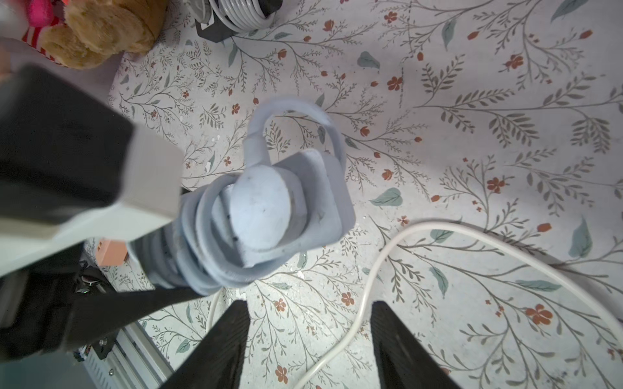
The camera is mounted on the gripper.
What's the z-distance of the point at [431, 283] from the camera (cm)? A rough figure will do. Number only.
22
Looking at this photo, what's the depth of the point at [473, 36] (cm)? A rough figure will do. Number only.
23
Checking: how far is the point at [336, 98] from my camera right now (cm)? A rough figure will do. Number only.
28
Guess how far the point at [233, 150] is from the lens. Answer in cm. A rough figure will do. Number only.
34
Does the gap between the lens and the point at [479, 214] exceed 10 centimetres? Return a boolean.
true
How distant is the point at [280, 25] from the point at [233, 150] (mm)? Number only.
192
